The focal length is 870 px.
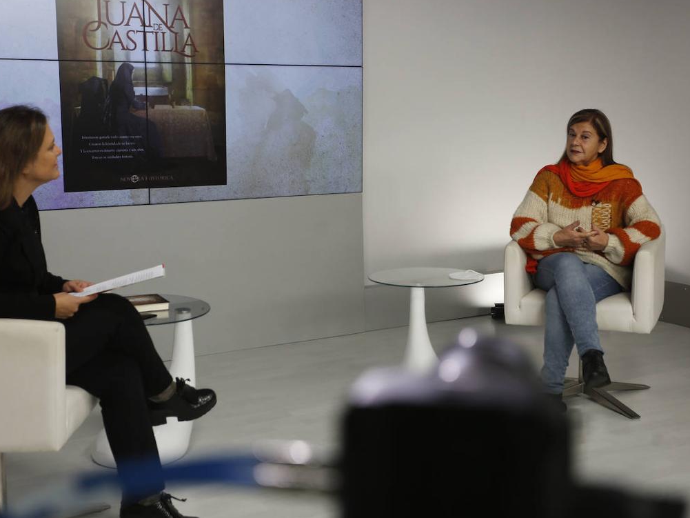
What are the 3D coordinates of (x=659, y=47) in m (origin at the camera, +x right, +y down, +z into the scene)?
(2.12, -1.43, 5.90)

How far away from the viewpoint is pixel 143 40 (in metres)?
4.66

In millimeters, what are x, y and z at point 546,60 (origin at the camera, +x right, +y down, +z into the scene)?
(1370, -1347, 5921)

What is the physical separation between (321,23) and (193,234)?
1442 mm

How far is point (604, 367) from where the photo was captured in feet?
12.7

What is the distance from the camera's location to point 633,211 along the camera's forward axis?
13.5 feet

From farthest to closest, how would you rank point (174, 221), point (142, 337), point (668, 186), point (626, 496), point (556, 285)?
point (668, 186)
point (174, 221)
point (556, 285)
point (142, 337)
point (626, 496)

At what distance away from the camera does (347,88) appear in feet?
17.2

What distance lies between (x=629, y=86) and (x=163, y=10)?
3.27 meters

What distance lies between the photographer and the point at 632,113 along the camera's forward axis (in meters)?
6.06

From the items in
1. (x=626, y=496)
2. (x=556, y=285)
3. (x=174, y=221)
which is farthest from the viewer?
(x=174, y=221)

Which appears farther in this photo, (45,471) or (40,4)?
(40,4)

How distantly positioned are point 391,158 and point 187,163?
1.32 m

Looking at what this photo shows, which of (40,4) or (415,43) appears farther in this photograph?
(415,43)

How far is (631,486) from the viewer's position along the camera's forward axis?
9.0 inches

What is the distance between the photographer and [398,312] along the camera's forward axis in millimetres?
5685

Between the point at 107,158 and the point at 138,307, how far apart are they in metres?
1.48

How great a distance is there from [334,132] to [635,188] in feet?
6.10

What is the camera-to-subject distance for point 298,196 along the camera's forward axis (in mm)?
5237

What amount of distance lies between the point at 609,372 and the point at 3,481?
10.3ft

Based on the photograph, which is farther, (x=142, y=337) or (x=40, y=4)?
(x=40, y=4)

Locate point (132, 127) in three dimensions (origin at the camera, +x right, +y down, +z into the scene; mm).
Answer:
(-1151, -708, 4712)

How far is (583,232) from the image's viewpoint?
4.10 meters
